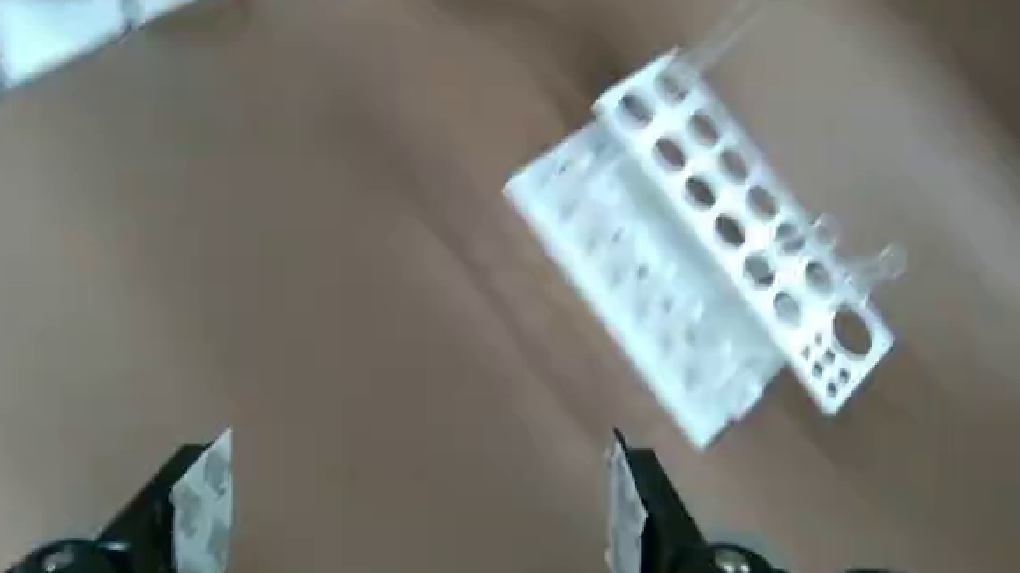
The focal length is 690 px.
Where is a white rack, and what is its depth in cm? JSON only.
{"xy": [712, 275], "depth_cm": 49.4}
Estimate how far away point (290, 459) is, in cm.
38.2
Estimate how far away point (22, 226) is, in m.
0.379
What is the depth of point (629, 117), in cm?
46.7
